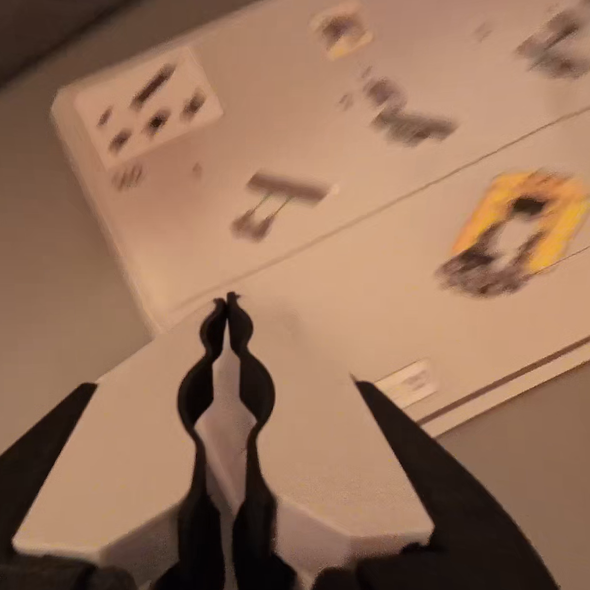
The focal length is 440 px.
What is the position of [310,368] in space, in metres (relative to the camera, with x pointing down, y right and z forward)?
(0.017, 0.002, 0.100)

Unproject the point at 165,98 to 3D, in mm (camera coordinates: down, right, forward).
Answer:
(-82, -57, 190)

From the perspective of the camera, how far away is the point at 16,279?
0.545 ft

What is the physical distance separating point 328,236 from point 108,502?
14.0 centimetres

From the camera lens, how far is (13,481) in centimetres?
6.4

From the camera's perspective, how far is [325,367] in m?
0.101

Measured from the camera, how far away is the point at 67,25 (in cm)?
18.5

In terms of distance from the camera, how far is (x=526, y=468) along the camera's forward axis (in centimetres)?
17.7

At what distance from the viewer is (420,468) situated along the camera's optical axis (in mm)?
77

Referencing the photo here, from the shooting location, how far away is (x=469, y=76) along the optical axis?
0.204 metres

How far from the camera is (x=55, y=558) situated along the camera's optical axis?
0.054 meters

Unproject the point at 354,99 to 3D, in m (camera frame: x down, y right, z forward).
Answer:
(-0.080, 0.022, 0.201)

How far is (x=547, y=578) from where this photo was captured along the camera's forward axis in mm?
62
